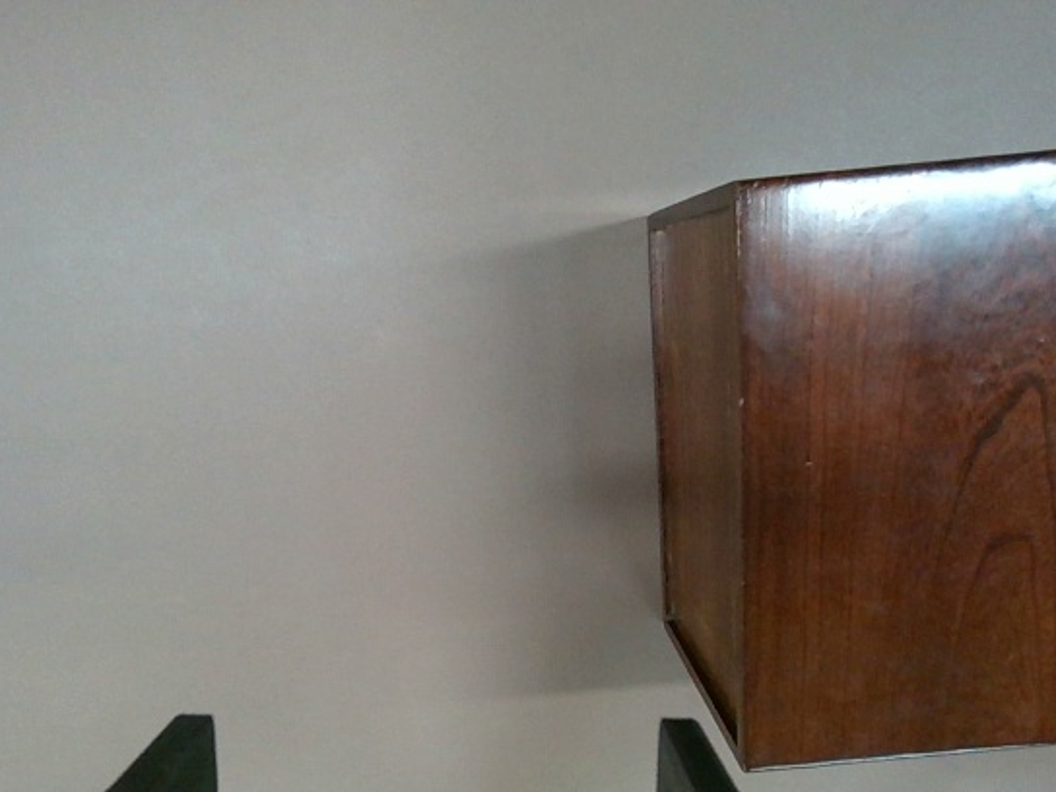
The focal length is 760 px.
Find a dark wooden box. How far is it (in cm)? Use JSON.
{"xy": [876, 338], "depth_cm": 40.2}
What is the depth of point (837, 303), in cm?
39.7
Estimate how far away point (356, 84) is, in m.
0.568
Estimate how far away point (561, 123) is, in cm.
57.4
